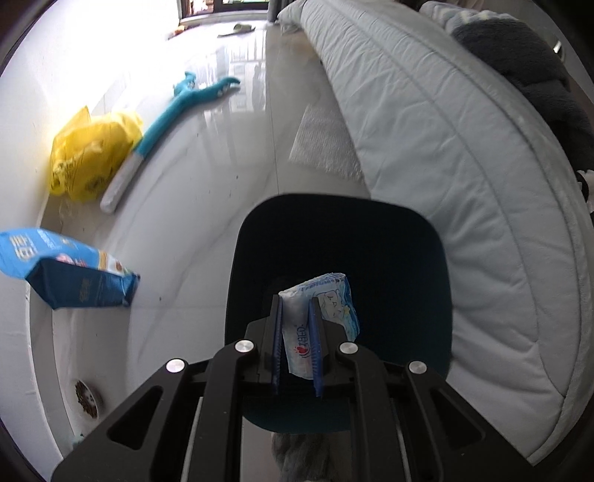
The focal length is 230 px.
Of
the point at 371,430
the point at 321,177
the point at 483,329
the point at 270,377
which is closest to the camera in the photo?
the point at 371,430

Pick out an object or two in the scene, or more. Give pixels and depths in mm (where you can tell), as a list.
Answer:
- light grey mattress (464,185): 172 mm
- crumpled yellow plastic bag (89,156)
- dark bin (338,237)
- small white-and-blue tissue packet (337,308): 140 mm
- glossy pale floor (208,178): 532 mm
- long teal plush toy (178,111): 585 mm

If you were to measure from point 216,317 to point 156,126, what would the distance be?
58.2 cm

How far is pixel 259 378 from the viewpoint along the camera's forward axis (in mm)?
67

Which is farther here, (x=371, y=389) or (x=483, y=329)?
(x=483, y=329)

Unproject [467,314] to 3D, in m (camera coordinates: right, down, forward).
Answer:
(0.170, 0.067, 0.171)

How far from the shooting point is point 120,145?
442mm

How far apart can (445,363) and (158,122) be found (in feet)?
2.780

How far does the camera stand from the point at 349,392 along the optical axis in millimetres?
65

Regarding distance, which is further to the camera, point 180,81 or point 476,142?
point 180,81

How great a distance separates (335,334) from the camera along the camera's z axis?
90 millimetres

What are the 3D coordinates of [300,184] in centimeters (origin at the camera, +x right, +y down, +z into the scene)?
(1.3, -15.2, 55.5)

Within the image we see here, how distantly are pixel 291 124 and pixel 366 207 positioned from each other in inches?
20.79

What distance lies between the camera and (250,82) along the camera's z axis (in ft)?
2.289

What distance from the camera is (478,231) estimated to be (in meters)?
0.163

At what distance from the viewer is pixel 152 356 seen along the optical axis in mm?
377

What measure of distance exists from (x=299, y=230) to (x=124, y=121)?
63.0 cm

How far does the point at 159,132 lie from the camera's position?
541mm
